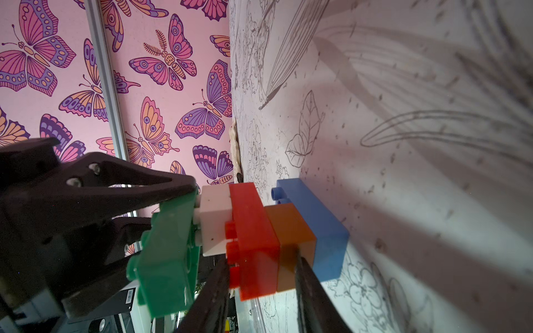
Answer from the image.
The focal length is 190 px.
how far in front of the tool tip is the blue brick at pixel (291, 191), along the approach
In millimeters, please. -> 50
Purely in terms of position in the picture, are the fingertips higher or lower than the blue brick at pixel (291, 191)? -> lower
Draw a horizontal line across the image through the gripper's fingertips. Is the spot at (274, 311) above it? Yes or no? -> no
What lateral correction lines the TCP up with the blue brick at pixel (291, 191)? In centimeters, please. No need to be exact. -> right by 2
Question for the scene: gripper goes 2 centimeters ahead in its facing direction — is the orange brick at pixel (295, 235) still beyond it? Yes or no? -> no
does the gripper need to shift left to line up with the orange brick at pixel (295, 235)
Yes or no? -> no
